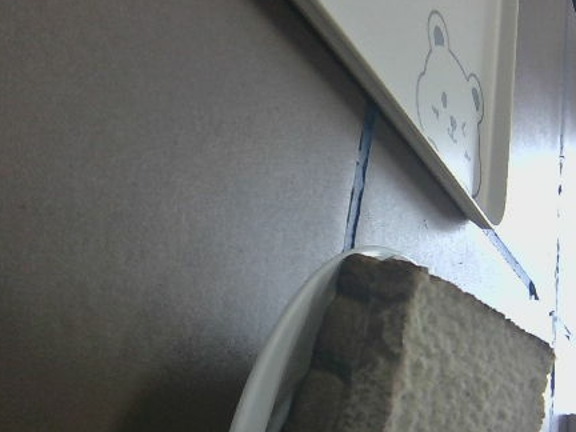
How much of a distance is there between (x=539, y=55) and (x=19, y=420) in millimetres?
599

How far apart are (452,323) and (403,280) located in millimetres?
26

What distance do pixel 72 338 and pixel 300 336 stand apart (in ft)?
0.227

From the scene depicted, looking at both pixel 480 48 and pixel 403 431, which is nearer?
pixel 403 431

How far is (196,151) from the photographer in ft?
0.663

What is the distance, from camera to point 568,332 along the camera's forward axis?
25.54 inches

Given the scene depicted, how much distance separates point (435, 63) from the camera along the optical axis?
0.381 m

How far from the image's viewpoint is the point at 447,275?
380 millimetres

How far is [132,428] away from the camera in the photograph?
169 millimetres

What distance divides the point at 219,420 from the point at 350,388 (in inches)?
1.80

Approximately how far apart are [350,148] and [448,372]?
4.84 inches

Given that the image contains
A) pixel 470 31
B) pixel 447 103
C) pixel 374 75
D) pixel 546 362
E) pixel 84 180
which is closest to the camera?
pixel 84 180

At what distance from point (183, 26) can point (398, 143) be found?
16.1 cm

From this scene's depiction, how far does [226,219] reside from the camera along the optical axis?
0.212 m

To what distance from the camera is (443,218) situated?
1.250 feet

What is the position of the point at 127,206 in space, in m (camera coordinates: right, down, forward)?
(-0.046, -0.003, 0.175)

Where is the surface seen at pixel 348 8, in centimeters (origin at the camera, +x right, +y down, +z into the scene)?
(2.7, -9.4, 29.3)

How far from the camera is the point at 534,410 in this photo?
0.240 meters

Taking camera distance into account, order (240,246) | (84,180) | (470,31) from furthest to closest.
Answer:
(470,31) → (240,246) → (84,180)

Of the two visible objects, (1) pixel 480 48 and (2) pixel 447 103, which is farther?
(1) pixel 480 48

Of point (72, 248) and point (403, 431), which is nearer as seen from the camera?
point (72, 248)

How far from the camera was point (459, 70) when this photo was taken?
417mm

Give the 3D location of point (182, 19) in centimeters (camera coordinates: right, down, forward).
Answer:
(-3.4, -6.3, 20.2)
